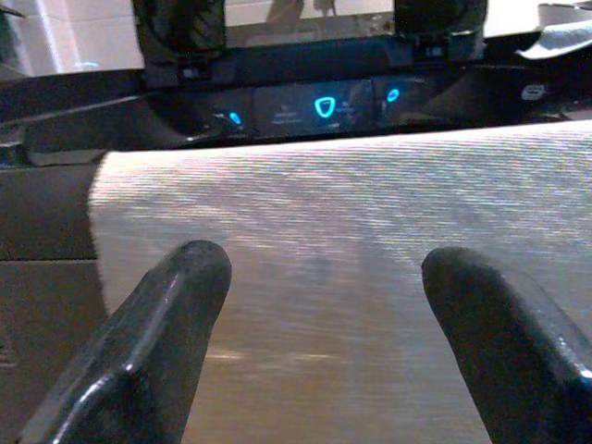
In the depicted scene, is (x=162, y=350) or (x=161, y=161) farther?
(x=161, y=161)

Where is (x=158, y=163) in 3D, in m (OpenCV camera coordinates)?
(-0.077, -0.034, 0.209)

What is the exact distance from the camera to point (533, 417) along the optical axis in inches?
2.44

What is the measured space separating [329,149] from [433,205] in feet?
0.204

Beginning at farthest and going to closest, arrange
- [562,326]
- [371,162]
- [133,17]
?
[133,17] > [371,162] > [562,326]

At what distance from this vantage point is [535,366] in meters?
0.061

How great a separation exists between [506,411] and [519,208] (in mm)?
156

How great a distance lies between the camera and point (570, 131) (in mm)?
198

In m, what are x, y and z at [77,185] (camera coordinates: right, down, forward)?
(-0.125, -0.022, 0.211)

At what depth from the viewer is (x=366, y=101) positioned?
25.44 inches

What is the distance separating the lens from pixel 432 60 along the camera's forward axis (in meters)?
0.607

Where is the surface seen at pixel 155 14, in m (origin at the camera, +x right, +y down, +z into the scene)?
(-0.216, -0.321, 0.568)

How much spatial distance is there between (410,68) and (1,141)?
22.13 inches

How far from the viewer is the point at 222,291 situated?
0.101 metres

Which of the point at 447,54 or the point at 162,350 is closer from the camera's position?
the point at 162,350

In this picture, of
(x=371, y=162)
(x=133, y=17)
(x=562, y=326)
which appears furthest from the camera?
(x=133, y=17)

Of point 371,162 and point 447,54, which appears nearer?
point 371,162

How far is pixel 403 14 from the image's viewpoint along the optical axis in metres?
0.572

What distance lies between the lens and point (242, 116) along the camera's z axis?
651 millimetres

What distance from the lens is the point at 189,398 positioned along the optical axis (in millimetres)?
78

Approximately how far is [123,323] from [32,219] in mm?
201

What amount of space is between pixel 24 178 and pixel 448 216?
0.239 m
